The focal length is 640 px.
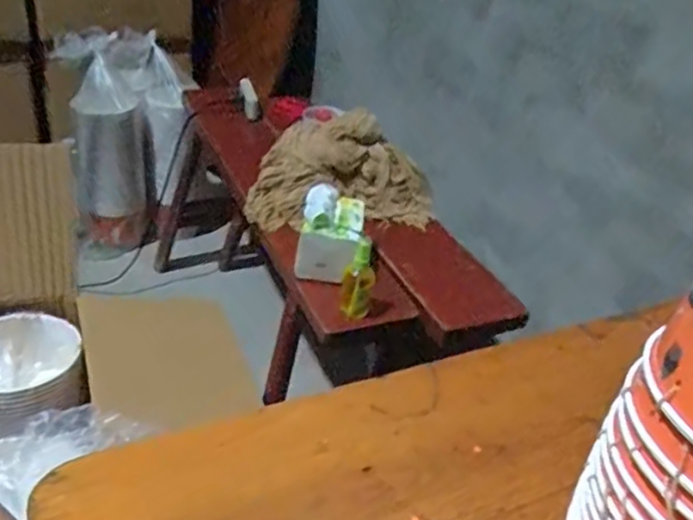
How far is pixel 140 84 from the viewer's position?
1682mm

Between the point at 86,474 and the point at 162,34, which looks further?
the point at 162,34

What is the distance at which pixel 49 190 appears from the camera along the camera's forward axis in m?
0.900

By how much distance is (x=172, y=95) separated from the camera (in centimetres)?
175.1

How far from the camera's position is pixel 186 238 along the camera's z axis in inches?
70.12

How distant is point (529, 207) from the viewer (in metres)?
1.234

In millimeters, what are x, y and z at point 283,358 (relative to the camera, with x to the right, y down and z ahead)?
(-102, 160, 1034)

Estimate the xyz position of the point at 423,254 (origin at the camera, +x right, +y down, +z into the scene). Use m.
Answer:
(0.145, -0.011, 1.202)

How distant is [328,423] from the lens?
19.42 inches

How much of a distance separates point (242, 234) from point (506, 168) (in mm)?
810

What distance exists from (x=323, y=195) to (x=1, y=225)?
46.4 centimetres

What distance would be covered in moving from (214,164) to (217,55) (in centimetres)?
31.5

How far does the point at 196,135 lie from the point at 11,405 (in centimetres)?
91.4

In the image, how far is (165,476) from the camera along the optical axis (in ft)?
1.418

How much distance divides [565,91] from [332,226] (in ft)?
1.656

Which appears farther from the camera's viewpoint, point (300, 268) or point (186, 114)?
point (186, 114)

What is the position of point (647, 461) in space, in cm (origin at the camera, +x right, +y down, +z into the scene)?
(15.7, 10.5, 33.3)

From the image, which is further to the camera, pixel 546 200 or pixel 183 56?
pixel 183 56

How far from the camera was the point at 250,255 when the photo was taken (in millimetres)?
1833

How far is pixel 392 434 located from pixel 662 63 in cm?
74.1

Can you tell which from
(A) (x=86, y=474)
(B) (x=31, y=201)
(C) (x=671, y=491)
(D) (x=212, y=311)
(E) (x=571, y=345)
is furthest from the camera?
(D) (x=212, y=311)

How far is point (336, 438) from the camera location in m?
0.481

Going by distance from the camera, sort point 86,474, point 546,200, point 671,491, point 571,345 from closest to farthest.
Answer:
point 671,491, point 86,474, point 571,345, point 546,200
